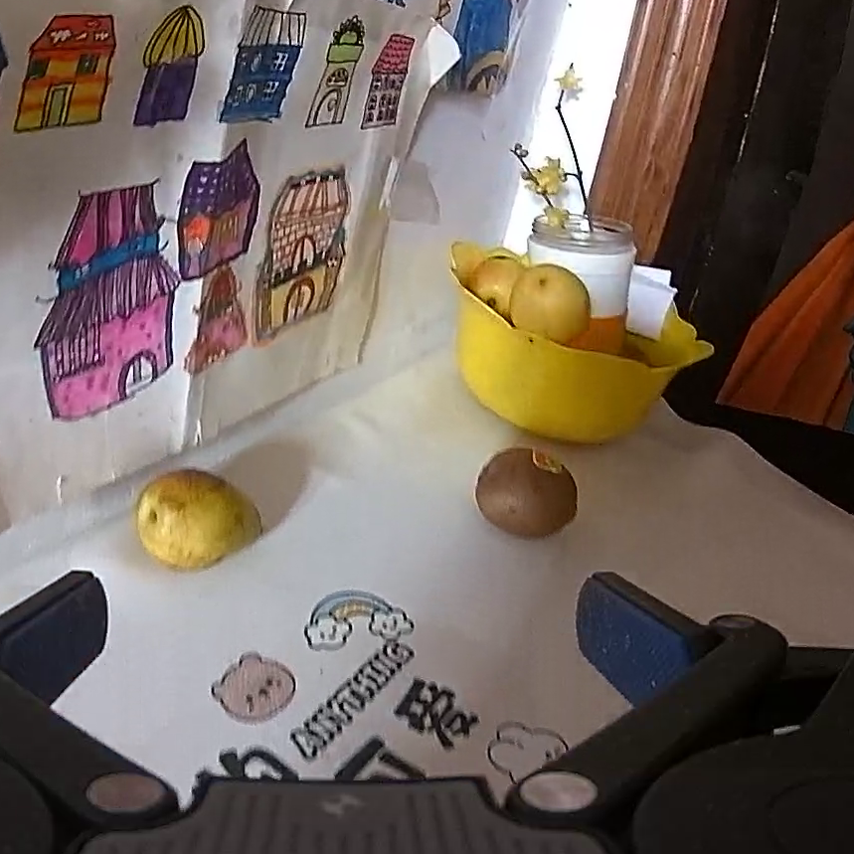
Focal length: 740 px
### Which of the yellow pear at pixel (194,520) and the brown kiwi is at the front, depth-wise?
The yellow pear

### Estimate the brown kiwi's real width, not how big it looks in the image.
About 6.6 centimetres

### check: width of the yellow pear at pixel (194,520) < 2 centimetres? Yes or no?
No

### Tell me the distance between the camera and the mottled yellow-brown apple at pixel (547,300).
About 46.5 centimetres

